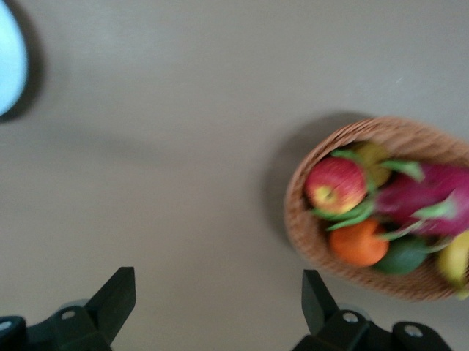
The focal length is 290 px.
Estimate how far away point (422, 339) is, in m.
0.092
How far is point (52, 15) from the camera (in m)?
0.379
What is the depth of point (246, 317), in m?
0.529
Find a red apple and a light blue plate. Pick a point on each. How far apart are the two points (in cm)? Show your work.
Red apple: at (335, 183), depth ≈ 34.5 cm
Light blue plate: at (13, 55), depth ≈ 38.0 cm
Offset across the image ≈ 45.5 cm
Depth offset = 38.0 − 34.5 = 3.5 cm
Straight-line distance = √(offset across the image² + depth offset²) = √(45.5² + 3.5²) = 45.6 cm
